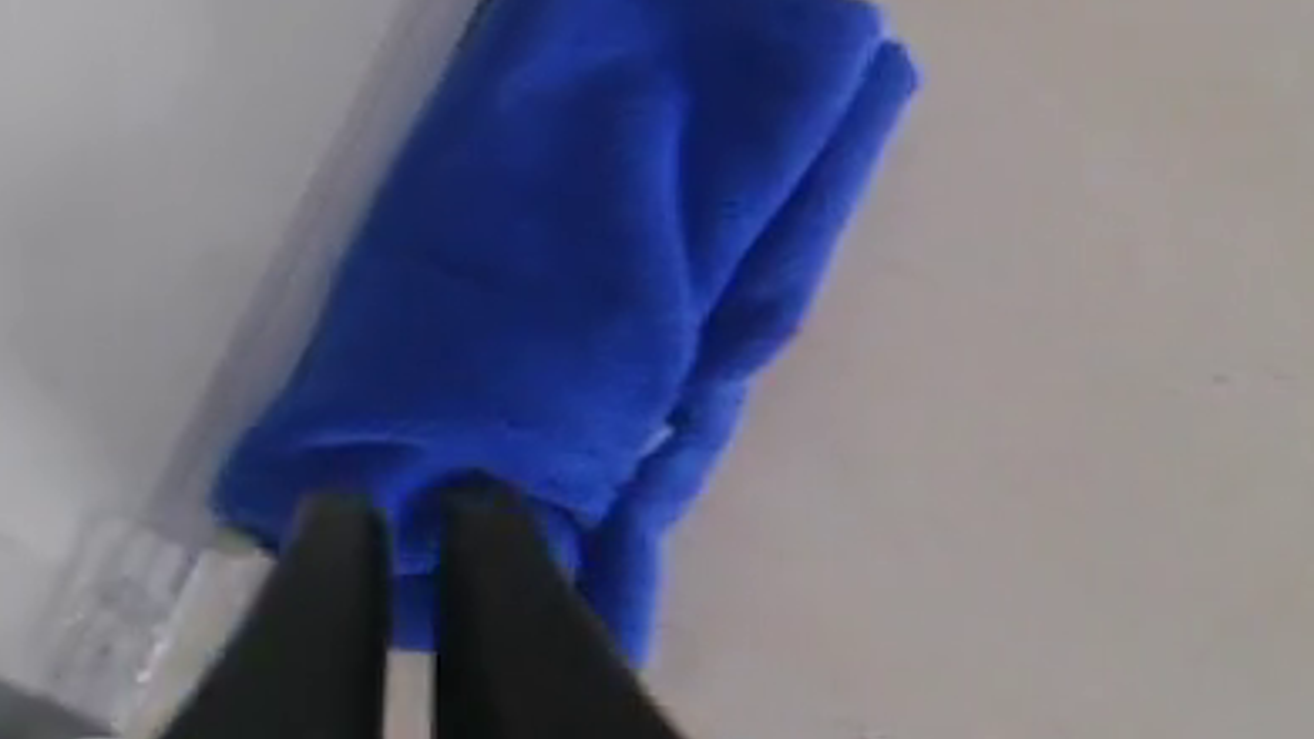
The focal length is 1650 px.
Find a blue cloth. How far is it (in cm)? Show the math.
Location: (623, 186)
Endpoints: (391, 172), (752, 373)
Span in the image = √((752 - 391)² + (373 - 172)²) = 413 px
Physical span ≈ 7.9 cm
Depth = focal length · physical span / span in the image = 1650 · 7.9 / 413 = 31.6 cm
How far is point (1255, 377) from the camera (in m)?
0.35
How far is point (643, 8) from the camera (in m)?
0.31
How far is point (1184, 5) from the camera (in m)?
0.36
